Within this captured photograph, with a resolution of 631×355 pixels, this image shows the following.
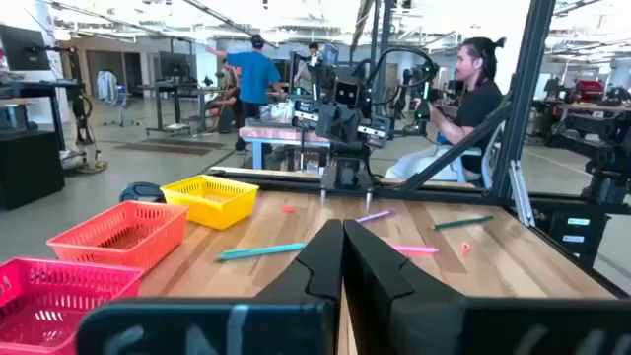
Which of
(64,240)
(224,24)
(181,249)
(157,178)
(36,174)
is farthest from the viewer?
(224,24)

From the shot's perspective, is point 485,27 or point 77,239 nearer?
point 77,239

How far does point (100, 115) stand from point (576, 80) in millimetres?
6838

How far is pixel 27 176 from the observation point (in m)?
2.66

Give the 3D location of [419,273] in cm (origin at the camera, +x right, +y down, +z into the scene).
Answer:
(2.2, 2.0, 6.8)

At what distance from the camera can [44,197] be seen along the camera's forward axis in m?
2.80

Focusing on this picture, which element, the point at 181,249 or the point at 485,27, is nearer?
the point at 181,249

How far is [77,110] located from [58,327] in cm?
439.1

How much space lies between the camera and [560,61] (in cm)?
404.0

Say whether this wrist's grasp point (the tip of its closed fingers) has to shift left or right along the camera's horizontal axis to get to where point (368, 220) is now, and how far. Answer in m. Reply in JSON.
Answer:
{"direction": "right", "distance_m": 0.089}

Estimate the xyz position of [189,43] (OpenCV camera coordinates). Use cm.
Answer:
(-181.1, -193.4, 449.9)

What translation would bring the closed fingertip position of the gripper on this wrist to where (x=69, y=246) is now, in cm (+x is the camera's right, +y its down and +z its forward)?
(-30.9, 6.0, 27.2)

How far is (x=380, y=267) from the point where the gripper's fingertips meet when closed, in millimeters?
39

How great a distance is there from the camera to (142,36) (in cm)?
445.5

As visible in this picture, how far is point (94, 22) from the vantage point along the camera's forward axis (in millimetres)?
4350

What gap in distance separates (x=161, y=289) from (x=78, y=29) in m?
5.46

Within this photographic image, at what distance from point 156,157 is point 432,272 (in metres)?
4.34

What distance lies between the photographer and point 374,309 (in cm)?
6.9

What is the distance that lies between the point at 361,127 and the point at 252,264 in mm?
327

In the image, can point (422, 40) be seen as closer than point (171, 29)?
Yes

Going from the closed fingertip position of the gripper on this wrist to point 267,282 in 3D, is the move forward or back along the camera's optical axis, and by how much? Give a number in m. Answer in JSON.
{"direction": "forward", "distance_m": 0.311}

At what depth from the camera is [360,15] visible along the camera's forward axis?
13.753 feet

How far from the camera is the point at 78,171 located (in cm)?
352.5

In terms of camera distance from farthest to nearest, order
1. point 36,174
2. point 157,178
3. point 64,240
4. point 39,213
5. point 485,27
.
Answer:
point 485,27 > point 157,178 > point 36,174 > point 39,213 > point 64,240

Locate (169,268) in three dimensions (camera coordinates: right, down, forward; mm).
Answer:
(-206, 122, 440)

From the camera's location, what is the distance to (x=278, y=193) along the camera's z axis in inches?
29.62

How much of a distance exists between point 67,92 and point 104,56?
1.05 metres
